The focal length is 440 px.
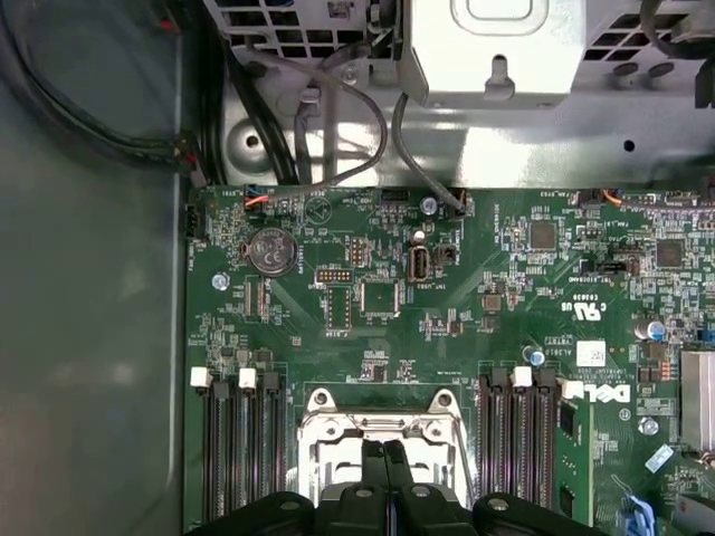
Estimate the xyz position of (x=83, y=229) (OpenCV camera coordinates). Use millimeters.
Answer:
(-83, -13, 132)

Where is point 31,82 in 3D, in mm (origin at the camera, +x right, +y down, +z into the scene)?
(-76, -45, 102)

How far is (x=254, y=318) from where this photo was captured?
20.1 cm

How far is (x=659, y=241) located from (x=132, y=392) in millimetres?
232

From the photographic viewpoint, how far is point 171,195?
0.19 m

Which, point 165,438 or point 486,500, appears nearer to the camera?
point 486,500

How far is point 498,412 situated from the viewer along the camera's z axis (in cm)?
19.6

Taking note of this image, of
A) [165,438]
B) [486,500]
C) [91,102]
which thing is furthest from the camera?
[165,438]

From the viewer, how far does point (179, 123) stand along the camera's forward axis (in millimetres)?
196

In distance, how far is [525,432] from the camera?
0.20 m

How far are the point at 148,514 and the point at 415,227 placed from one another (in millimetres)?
163

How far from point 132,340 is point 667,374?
227mm

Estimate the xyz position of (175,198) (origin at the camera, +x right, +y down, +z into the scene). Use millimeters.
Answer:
(-81, -34, 196)

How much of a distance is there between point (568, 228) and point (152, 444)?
0.20 metres

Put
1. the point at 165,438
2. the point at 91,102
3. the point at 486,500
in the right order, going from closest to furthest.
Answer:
the point at 486,500 → the point at 91,102 → the point at 165,438

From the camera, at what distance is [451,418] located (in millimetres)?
195

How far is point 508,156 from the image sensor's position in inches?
8.48

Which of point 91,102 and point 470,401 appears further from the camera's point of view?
point 470,401

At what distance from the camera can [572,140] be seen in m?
0.21

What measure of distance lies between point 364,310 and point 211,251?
75mm

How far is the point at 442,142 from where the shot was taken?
0.708ft

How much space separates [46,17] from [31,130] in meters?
0.03

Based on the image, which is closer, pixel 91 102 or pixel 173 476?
pixel 91 102
